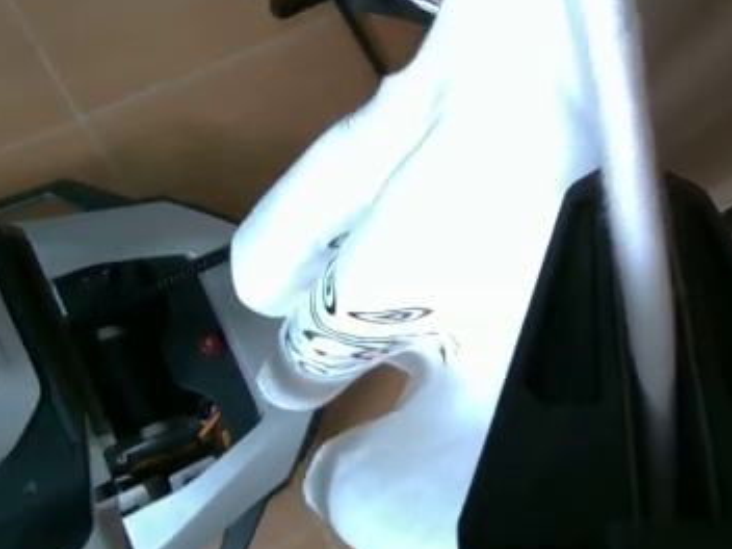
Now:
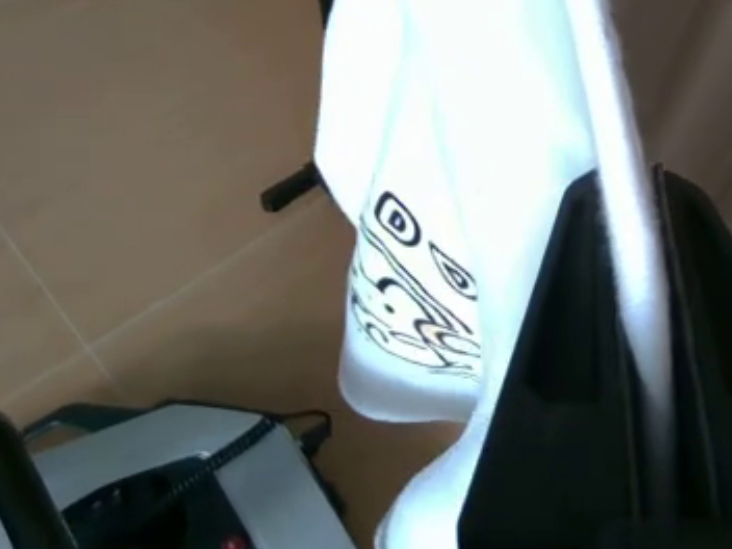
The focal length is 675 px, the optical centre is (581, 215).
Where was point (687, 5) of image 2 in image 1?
out of view
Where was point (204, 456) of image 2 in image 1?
[191, 257]
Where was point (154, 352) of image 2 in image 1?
[147, 137]
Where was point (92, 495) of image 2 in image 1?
[82, 271]
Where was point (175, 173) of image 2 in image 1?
out of view
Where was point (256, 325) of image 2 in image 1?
[251, 131]
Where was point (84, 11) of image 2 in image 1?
out of view
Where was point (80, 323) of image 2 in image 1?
[74, 92]
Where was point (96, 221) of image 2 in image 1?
out of view
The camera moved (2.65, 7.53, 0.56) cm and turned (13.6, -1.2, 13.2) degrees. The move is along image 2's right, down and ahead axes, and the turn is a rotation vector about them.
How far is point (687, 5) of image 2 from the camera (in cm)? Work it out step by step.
Match in image 1: out of view, so can't triangulate
Depth by eye: about 83.0 cm
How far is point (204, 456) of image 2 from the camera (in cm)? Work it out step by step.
Match in image 1: (191, 257)
Lens distortion: small
Without the rotation = (191, 257) rotated by (-13.6, 1.2, -13.2) degrees = (226, 513)
Disparity in y = 513 - 456 = 57 px
Pixels from centre = 513 - 215 = 298 px
Depth = (focal length * move down - pixels from centre * move ahead) / disparity = (675 * 7.53 - 298 * 0.56) / 57 = (5082.75 - 166.88) / 57 = 4915.87 / 57 = 86.2 cm
